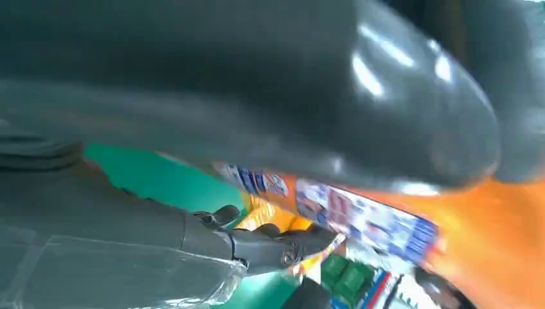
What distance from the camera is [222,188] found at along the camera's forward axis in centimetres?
39.7
